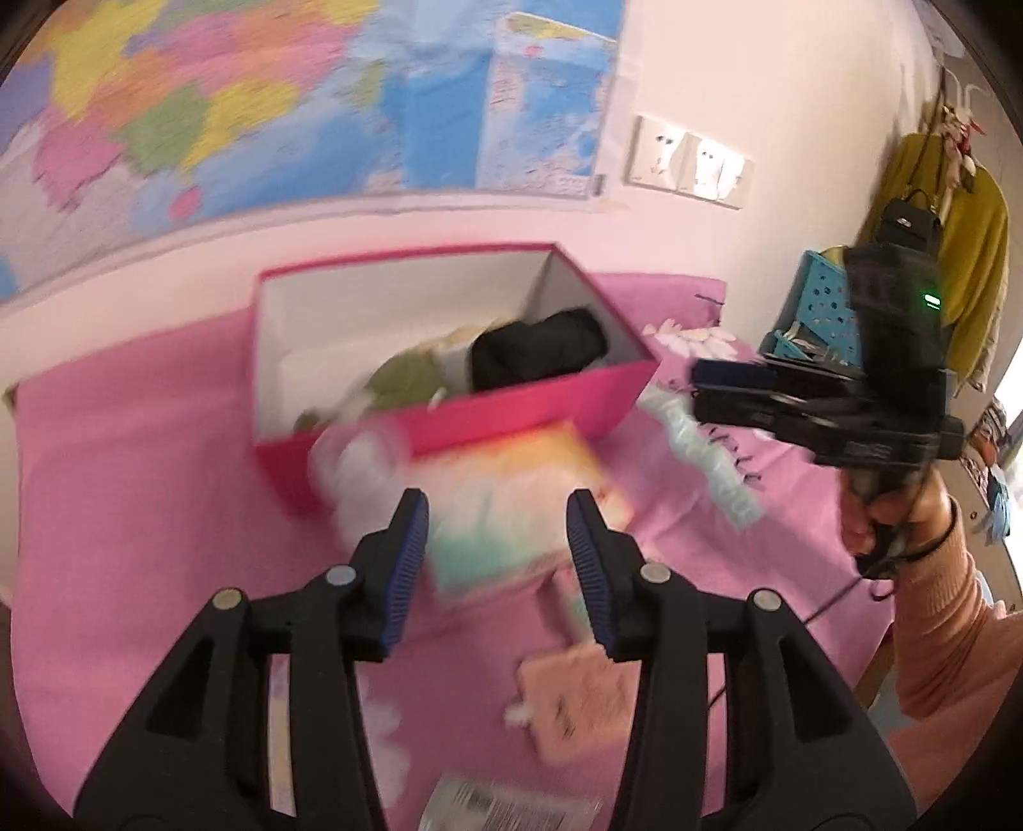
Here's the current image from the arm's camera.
Based on the photo, the length of the black cloth at [562, 344] is estimated at 9.5 centimeters.
Measured from the camera, the closer of the pink box and the black cloth at [562, 344] is the black cloth.
The span of the black cloth at [562, 344] from edge to edge is 3.5 centimeters.
